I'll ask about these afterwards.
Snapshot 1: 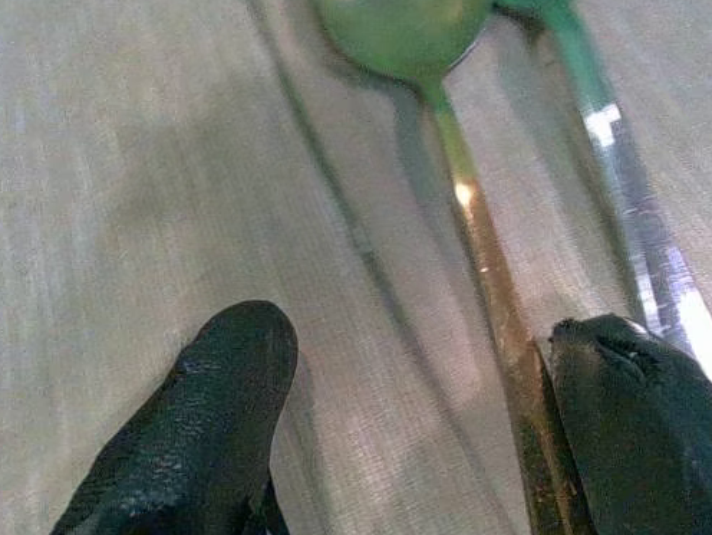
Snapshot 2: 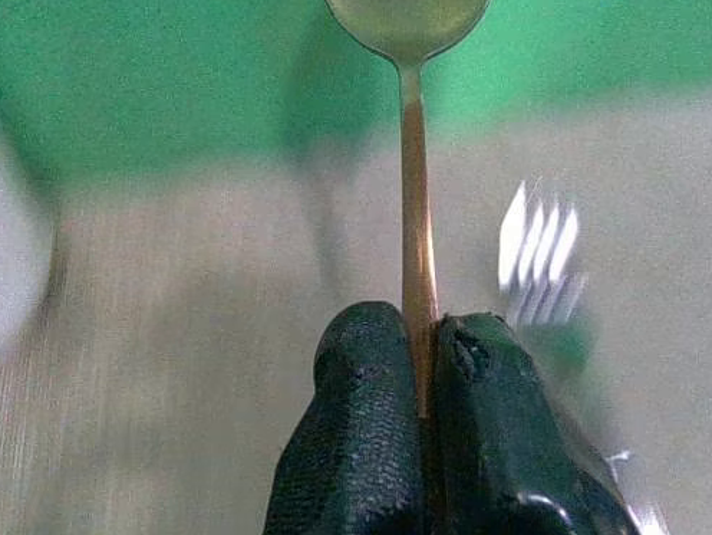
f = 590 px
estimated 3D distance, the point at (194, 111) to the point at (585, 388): 0.169 m.
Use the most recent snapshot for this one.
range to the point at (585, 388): 0.200 m.
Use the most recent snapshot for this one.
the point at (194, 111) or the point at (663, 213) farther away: The point at (663, 213).
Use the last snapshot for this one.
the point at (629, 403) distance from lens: 0.196 m.
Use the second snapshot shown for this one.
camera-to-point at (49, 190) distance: 0.216 m.
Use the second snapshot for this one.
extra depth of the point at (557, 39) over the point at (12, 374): 0.046 m.
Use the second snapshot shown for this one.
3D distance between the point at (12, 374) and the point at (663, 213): 0.269 m.
